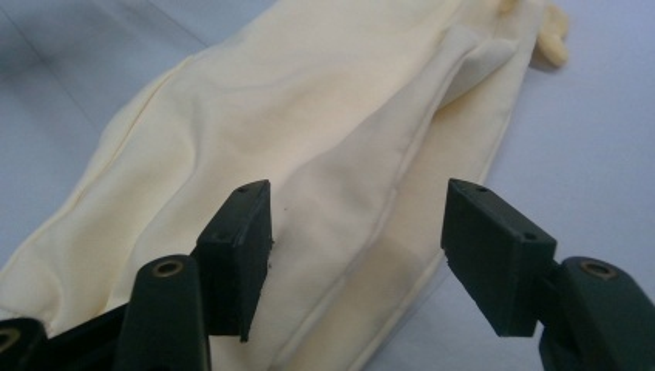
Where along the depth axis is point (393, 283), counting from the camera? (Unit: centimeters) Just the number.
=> 13.5
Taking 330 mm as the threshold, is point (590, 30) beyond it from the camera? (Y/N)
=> N
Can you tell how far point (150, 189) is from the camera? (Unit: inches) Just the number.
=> 6.3
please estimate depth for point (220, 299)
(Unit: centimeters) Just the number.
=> 7.0
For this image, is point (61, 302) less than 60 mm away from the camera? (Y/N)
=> N
